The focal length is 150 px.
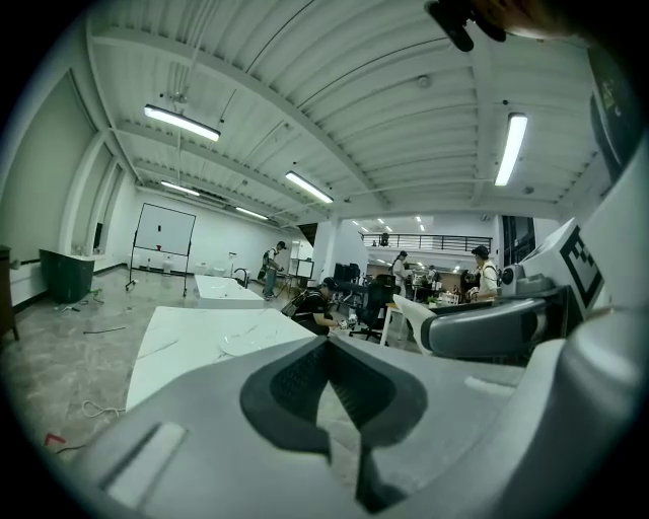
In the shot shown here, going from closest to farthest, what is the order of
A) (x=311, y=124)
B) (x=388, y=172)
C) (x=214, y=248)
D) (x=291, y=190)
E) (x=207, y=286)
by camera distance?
(x=311, y=124), (x=207, y=286), (x=388, y=172), (x=291, y=190), (x=214, y=248)

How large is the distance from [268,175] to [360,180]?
81.45 inches

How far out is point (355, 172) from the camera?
231.8cm

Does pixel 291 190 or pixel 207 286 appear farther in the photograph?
pixel 291 190

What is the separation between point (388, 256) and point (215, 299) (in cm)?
579.8

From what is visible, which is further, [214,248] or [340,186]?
[214,248]

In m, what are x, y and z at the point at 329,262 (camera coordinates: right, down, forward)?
(0.111, 0.068, 4.300)

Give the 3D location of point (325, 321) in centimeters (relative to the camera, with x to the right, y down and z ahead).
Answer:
(-0.1, 75.5, 176.9)

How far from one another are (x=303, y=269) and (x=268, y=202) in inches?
103.19

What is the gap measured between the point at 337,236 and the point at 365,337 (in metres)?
2.816

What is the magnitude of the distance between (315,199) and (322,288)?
2852 millimetres

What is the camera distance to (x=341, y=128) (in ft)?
5.314

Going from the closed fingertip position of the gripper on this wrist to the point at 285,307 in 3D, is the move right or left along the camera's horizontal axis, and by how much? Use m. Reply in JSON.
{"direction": "left", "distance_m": 0.539}

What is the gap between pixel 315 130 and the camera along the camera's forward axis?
1.603m

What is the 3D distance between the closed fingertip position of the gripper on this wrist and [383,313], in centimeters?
231.0

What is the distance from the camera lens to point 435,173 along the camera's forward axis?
199.8 centimetres

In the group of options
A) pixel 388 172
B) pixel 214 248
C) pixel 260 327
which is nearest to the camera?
pixel 260 327

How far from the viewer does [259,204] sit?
4.666 m

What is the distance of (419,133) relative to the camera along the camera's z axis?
1.386 meters

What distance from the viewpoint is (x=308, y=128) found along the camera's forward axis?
152.3cm

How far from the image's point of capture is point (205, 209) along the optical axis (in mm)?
4198

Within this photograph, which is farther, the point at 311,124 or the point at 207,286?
the point at 207,286

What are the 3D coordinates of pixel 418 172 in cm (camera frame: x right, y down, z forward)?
(155.2, -145.1, 211.4)

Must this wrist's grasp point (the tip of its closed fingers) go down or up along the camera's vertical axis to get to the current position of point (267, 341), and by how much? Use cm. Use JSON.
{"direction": "down", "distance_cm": 28.8}

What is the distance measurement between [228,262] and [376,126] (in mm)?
5566

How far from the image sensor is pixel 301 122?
4.711 ft

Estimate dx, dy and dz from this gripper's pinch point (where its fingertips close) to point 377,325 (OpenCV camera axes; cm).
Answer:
(78.3, 94.6, 201.5)
